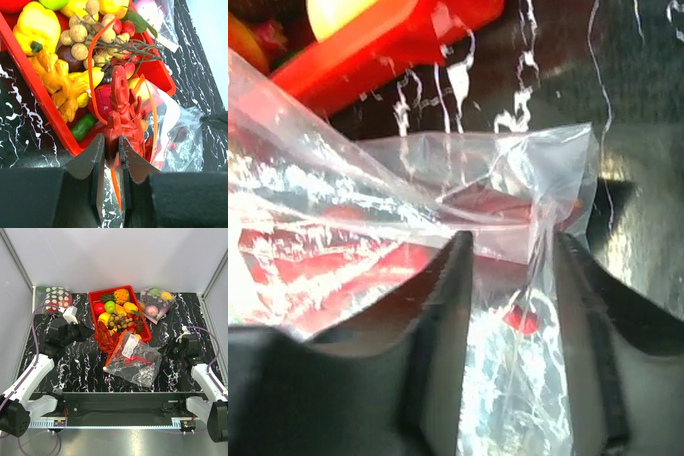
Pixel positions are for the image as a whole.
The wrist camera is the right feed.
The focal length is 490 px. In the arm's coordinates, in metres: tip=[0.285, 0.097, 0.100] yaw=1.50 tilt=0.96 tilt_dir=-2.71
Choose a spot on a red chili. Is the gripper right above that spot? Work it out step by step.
Red chili: pixel (326, 262)
Going straight down, the gripper lands at: (623, 209)
Gap right in the image ≈ -0.110 m
Gap up in the image ≈ -0.023 m
Image right, in the arm's axes = (cos(yaw), sin(yaw)) = (cos(1.50), sin(1.50)) = (0.071, 0.997)
Image up, in the arm's axes = (-sin(yaw), cos(yaw)) = (-0.997, 0.071)
Move = gap right × image right + gap up × image up = -0.110 × (0.071, 0.997) + (-0.023) × (-0.997, 0.071) = (0.015, -0.111) m
Goal = tip + move = (0.285, 0.097) + (0.015, -0.111) = (0.300, -0.014) m
Distance to move = √(0.015² + (-0.111)²) = 0.112 m
Lined up (within 0.02 m)? 0.112 ≥ 0.02, so no
